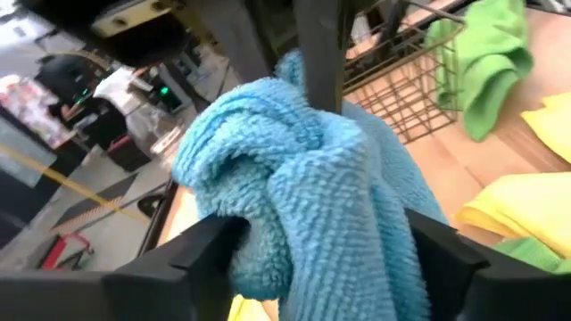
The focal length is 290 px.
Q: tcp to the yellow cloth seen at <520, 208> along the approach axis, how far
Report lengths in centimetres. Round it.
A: The yellow cloth seen at <520, 208>: 10 centimetres.
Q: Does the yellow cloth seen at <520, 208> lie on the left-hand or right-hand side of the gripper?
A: The yellow cloth seen at <520, 208>? right.
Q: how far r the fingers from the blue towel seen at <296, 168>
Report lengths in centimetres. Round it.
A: It's 4 centimetres.
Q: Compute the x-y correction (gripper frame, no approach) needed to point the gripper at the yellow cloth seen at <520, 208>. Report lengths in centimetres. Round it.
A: Move 17 centimetres to the right and 5 centimetres down.
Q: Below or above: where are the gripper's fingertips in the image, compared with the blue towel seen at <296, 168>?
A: In the image, the gripper's fingertips are below the blue towel seen at <296, 168>.
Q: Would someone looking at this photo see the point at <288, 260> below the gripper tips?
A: Yes.
